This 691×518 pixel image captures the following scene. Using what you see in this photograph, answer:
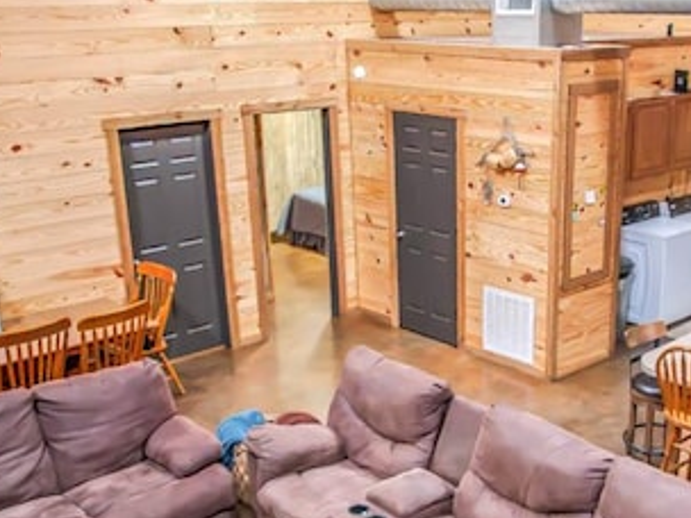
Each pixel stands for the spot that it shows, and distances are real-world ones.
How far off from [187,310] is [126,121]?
163 centimetres

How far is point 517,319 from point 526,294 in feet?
0.83

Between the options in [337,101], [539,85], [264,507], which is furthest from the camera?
[337,101]

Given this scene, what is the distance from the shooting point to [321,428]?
542 centimetres

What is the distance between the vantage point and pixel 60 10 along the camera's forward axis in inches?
279

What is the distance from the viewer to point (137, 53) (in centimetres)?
745

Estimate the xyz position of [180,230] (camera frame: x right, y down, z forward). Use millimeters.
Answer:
(-1324, -219, 7942)

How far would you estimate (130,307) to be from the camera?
21.8 feet

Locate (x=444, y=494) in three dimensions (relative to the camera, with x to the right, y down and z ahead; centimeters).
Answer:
(50, 120, 466)

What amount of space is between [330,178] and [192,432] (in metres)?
3.80

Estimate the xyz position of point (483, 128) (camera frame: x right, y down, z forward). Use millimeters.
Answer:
(1111, -1046, 7501)

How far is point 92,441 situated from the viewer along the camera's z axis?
5345 mm

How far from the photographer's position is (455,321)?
8121 mm

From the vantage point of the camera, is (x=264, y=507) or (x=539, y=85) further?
(x=539, y=85)

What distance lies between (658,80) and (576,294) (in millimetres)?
2699

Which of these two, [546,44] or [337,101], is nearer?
[546,44]

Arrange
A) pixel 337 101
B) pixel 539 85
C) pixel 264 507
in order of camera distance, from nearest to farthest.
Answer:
pixel 264 507 → pixel 539 85 → pixel 337 101

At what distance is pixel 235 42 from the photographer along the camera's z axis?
7897 mm

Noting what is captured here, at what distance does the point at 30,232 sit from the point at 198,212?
1.34 meters

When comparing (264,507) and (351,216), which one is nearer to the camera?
(264,507)

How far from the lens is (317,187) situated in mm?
11935

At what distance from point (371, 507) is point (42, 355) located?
279cm

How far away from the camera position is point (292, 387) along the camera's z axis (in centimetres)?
745
